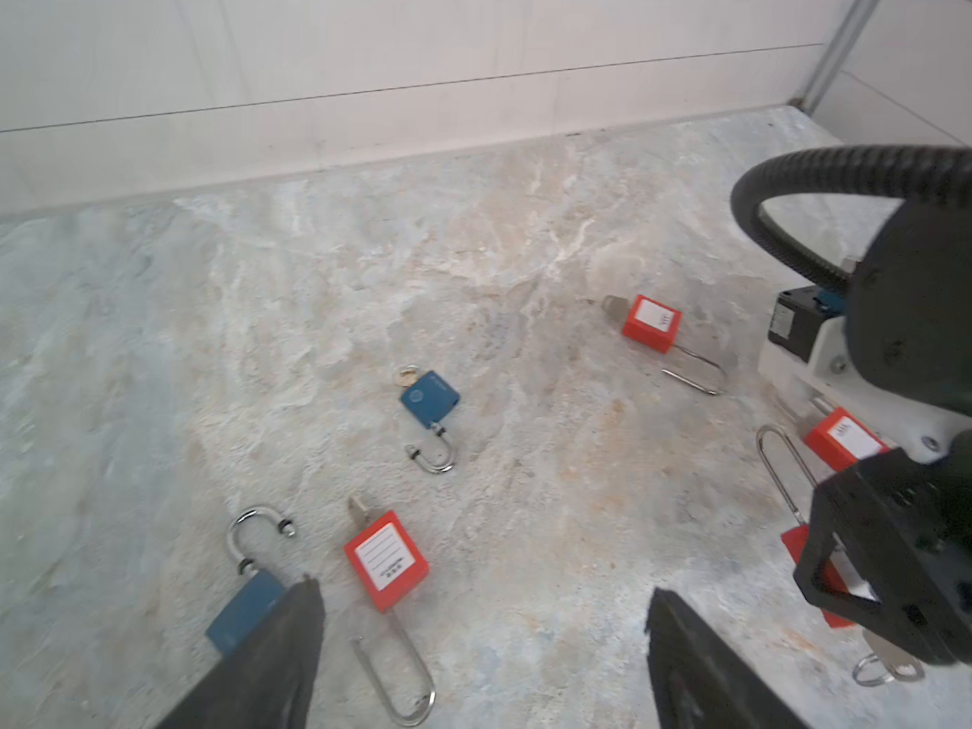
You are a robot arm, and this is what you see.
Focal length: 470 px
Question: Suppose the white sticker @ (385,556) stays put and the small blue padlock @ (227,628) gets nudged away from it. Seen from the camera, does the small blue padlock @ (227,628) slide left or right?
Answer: left

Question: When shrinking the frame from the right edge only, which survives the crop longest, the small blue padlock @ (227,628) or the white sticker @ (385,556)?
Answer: the small blue padlock

